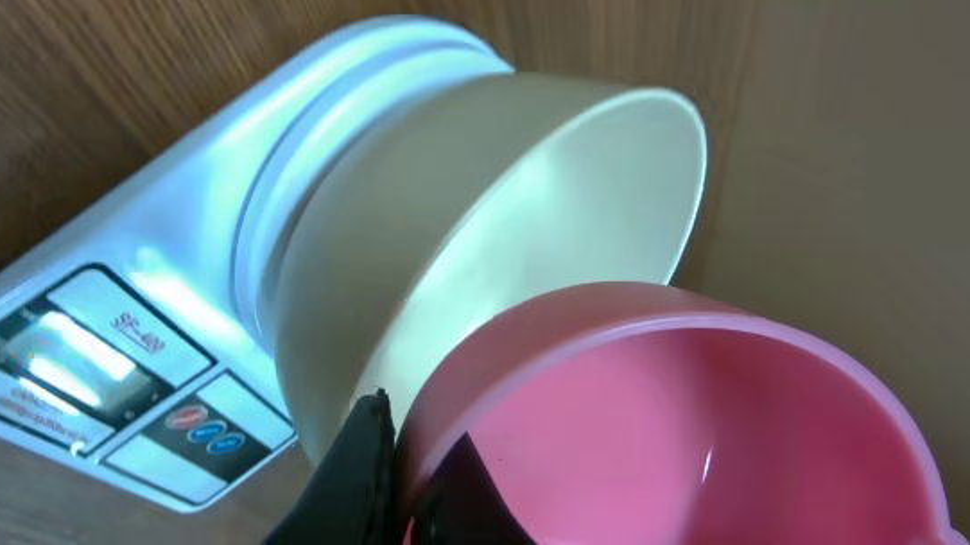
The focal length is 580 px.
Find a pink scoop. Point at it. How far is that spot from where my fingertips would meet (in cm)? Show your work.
Where the fingertips would meet: pixel (402, 429), depth: about 9.5 cm
Pink scoop: pixel (676, 422), depth: about 10.6 cm
Forward = object depth - fingertip depth = 10.6 - 9.5 = 1.1 cm
Right of the fingertips: about 5.0 cm
Down from the fingertips: about 0.3 cm
Total distance = sqrt(forward^2 + right^2 + down^2) = sqrt(1.1^2 + 5.0^2 + 0.3^2) = 5.1 cm
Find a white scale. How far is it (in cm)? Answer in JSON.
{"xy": [94, 357], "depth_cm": 18.1}
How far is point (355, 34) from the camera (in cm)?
18.9
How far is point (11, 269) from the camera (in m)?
0.159
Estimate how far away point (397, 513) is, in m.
0.074
